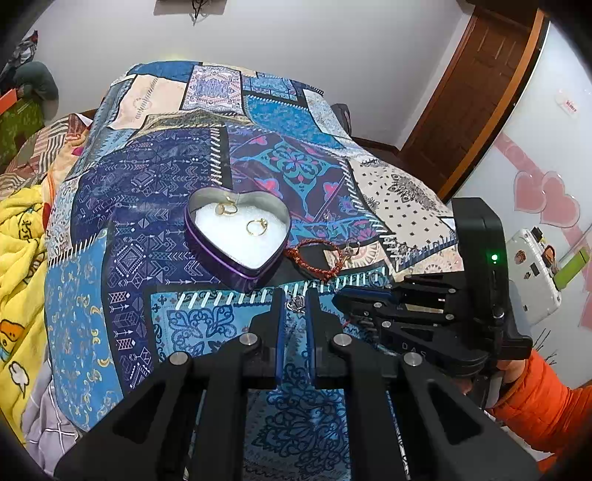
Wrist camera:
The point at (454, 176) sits 1032 mm from the camera.
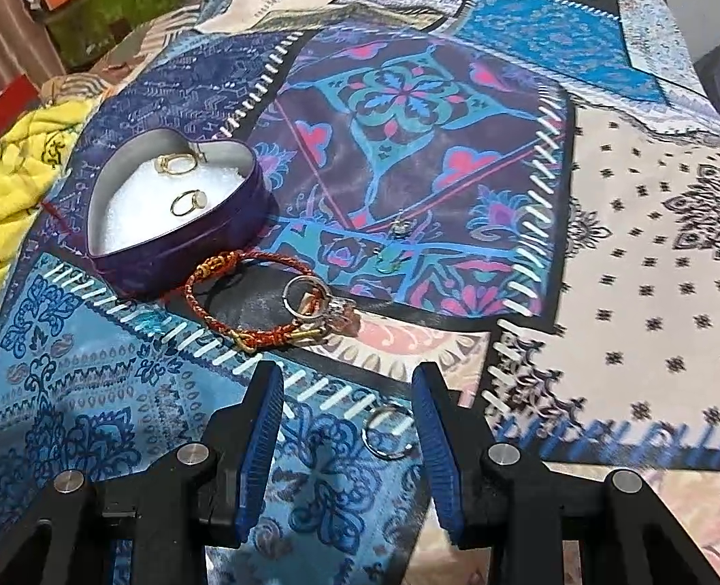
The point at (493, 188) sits 214 mm from the camera.
